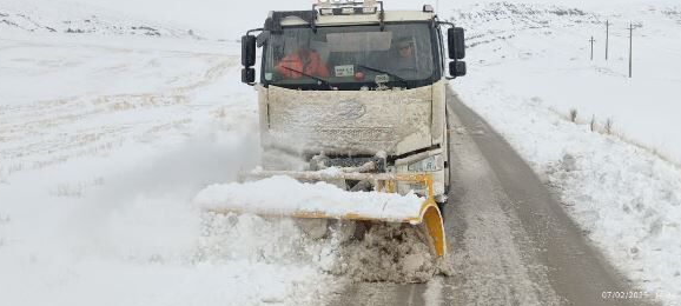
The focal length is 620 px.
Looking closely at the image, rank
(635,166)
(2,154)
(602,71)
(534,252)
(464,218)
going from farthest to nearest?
(602,71) → (2,154) → (635,166) → (464,218) → (534,252)

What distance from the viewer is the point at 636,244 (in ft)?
19.5

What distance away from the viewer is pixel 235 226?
5.37 m

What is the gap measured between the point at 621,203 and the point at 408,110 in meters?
2.81

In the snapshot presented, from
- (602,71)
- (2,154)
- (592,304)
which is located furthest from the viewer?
(602,71)

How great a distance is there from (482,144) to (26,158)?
29.3 feet

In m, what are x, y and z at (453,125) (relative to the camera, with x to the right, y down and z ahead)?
(3.05, -0.75, 16.76)

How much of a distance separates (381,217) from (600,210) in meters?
3.58

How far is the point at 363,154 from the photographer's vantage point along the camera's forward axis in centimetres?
647

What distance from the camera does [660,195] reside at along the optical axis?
7136mm

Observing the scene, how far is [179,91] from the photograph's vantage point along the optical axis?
104ft

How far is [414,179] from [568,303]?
155cm

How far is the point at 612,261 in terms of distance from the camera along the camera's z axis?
5.62 m

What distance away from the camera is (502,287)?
5.06 m

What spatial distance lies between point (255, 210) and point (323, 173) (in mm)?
782

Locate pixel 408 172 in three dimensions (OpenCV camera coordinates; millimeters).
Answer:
(708, 203, 6467)

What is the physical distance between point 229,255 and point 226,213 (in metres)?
0.36

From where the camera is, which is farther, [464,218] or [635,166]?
[635,166]

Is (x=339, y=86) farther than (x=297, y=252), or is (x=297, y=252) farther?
(x=339, y=86)

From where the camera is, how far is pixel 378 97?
21.1 ft

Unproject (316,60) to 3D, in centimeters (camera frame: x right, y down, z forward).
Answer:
(-26, -100, 669)

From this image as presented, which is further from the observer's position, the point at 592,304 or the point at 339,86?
the point at 339,86

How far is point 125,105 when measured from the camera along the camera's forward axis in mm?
23135
